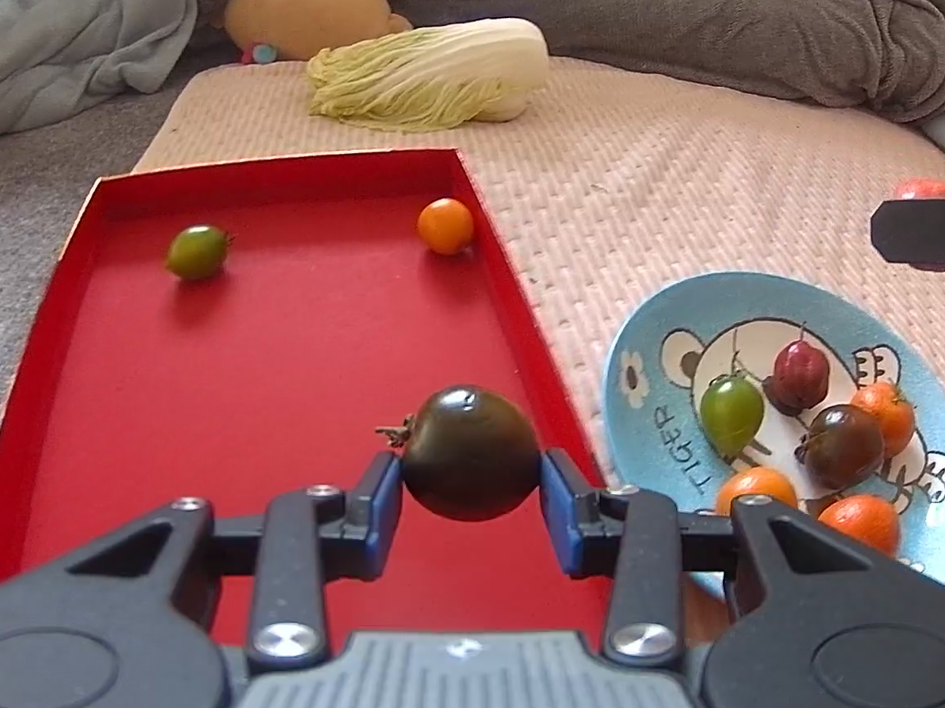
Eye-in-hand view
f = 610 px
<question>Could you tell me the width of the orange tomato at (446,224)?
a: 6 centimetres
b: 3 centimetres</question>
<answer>b</answer>
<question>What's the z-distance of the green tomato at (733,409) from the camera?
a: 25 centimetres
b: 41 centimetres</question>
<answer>a</answer>
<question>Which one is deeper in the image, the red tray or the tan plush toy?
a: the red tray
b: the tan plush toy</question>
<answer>b</answer>
